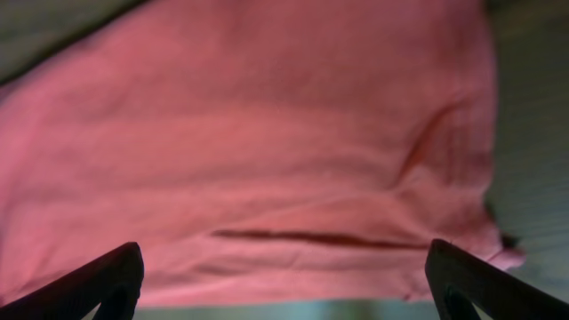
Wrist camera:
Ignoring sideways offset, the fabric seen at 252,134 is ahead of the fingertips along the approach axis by 3 in.
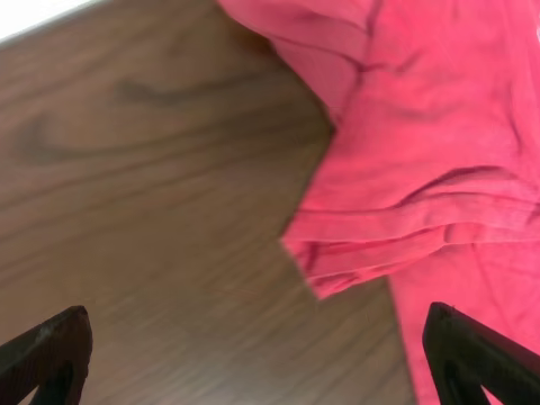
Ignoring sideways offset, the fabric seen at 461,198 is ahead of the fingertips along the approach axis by 5 in.
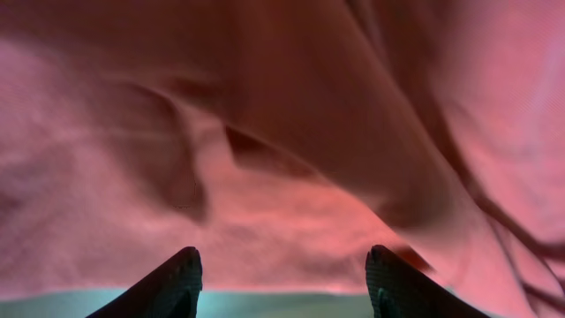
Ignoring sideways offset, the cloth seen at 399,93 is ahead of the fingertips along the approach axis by 1 in.
